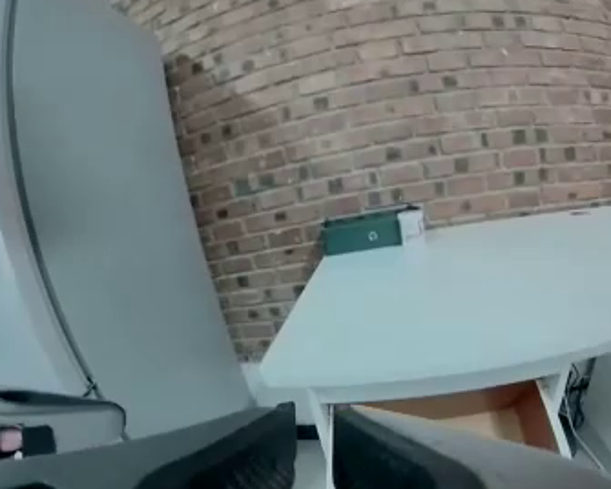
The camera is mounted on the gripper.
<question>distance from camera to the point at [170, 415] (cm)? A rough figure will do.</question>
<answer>55</answer>
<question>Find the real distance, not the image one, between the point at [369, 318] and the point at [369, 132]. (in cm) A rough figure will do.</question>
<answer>61</answer>
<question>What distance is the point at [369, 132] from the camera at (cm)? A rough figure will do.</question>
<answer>77</answer>
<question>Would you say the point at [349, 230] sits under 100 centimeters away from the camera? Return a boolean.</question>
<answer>true</answer>
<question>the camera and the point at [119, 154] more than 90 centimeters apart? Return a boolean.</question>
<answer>false</answer>
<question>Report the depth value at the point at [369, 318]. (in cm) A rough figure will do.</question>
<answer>35</answer>
